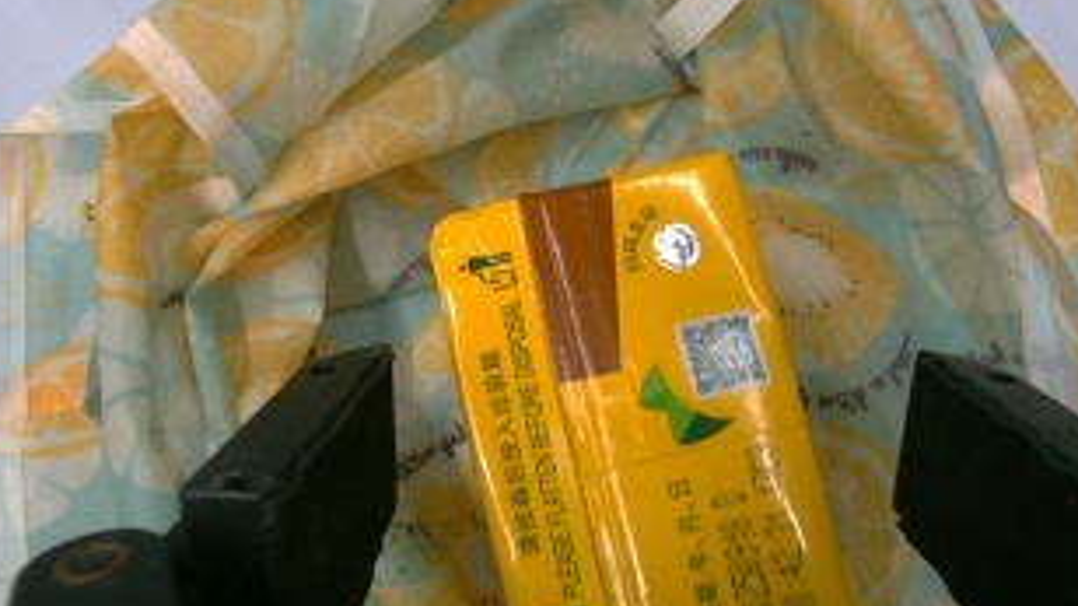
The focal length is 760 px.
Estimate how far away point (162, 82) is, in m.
0.139
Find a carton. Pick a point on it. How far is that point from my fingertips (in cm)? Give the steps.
Where the fingertips would meet: pixel (633, 380), depth: about 11.2 cm
Carton: pixel (645, 443), depth: about 9.1 cm
Ahead = object depth - fingertip depth = 9.1 - 11.2 = -2.1 cm
Right of the fingertips: about 0.0 cm
Down from the fingertips: about 0.6 cm
Total distance = sqrt(ahead^2 + right^2 + down^2) = sqrt((-2.1)^2 + 0.0^2 + 0.6^2) = 2.2 cm
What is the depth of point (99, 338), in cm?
14.2
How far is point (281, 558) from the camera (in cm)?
6.4
